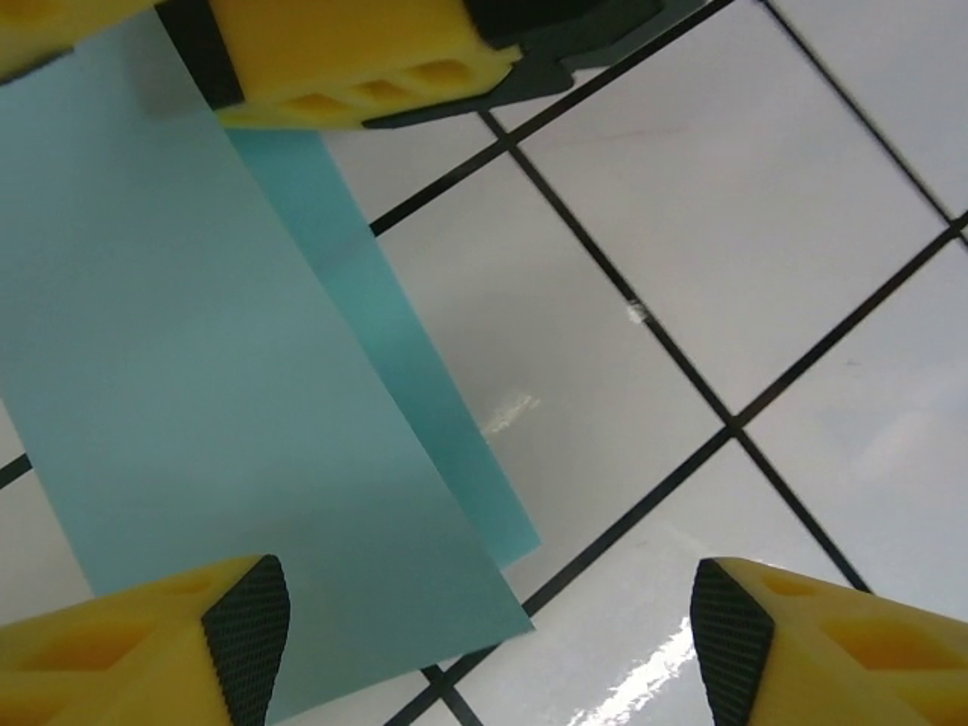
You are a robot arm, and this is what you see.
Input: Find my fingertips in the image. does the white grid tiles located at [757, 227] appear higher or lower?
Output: higher
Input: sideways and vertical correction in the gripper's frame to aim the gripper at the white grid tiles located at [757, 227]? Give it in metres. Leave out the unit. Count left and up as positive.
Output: (-0.078, 0.031)
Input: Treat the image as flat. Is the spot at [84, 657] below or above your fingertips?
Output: below
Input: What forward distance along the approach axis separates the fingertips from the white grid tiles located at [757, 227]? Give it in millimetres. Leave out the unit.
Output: 105
